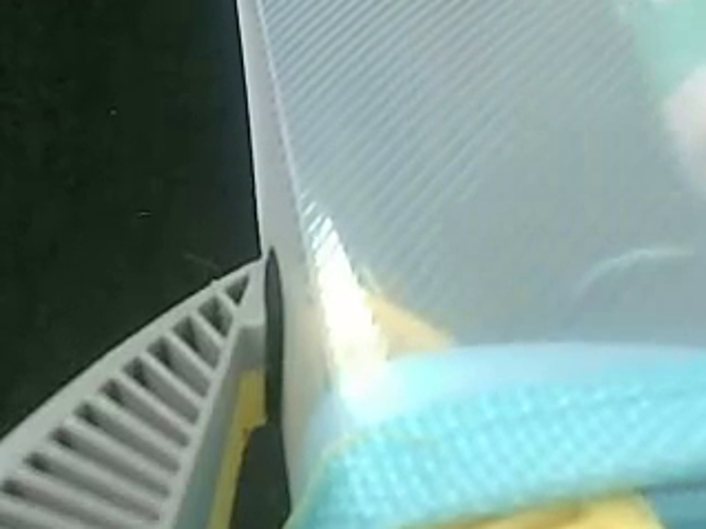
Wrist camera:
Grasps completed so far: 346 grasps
> Let me check the distance from the point at pixel 682,32 to the surface at 171,268. Use cm.
12.4 cm.
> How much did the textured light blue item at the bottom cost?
Can't tell from the photo
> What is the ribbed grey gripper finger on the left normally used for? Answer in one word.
Grasping
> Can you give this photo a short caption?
Ribbed gripper finger beside translucent plastic
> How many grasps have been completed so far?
346 grasps
> Work out how far the point at pixel 682,32 is from the camera's viewpoint. Use cm.
21.7 cm.
